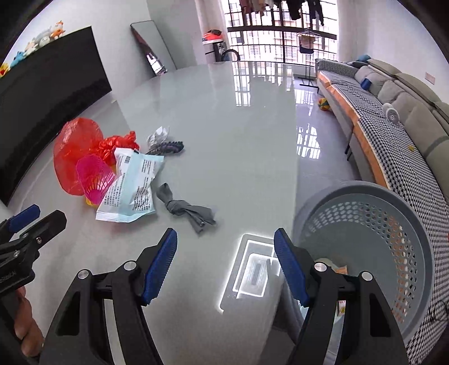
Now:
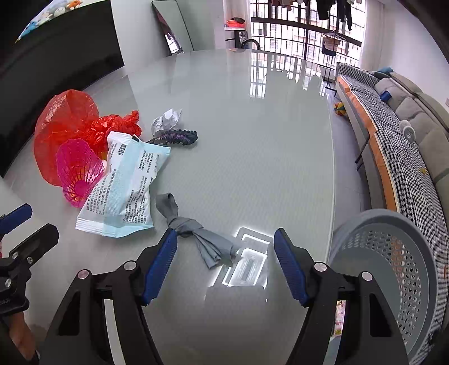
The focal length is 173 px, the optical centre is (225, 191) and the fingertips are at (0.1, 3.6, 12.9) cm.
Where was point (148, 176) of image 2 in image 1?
[149, 176]
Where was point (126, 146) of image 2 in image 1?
[130, 157]
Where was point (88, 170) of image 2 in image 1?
[101, 179]
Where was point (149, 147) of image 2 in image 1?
[147, 157]
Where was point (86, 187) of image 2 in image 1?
[99, 193]
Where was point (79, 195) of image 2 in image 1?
[93, 200]
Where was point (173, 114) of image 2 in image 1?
[163, 130]
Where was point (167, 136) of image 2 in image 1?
[160, 148]
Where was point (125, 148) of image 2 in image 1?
[130, 158]
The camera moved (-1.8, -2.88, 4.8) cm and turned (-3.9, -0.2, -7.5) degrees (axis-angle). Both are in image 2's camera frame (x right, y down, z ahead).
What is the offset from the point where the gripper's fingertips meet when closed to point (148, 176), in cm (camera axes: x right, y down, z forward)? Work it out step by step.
In image 1: (149, 176)
Lens distortion: small
With the camera's turn undone = (149, 176) rotated by (3.9, 0.2, 7.5) degrees = (152, 154)
Disparity in y = 154 − 176 = -22 px
Pixels from centre = 154 − 191 = -37 px
Depth = (focal length × move down − pixels from centre × move ahead) ÷ disparity = (173 × (-2.88) − (-37) × 4.8) ÷ (-22) = (-498.24 − (-177.6)) ÷ (-22) = -320.64 ÷ (-22) = 14.6 cm
Right of the camera ≈ -6.9 cm
Down from the camera ≈ -1.4 cm
From the fingertips = (right, down, depth) − fingertips = (-6.9, -1.4, 14.6) − (0.1, 3.6, 12.9) = (-7.0, -5.0, 1.7) cm
If I closed now, would that point be between the fingertips? no
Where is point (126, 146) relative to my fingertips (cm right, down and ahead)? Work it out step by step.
In image 1: (130, 157)
Lens distortion: too large to triangulate
Depth ≈ 13.8 cm
Right of the camera ≈ -9.2 cm
Down from the camera ≈ -4.2 cm
From the fingertips = (right, down, depth) − fingertips = (-9.2, -4.2, 13.8) − (0.1, 3.6, 12.9) = (-9.3, -7.8, 0.9) cm
If I closed now, would that point be between the fingertips? no
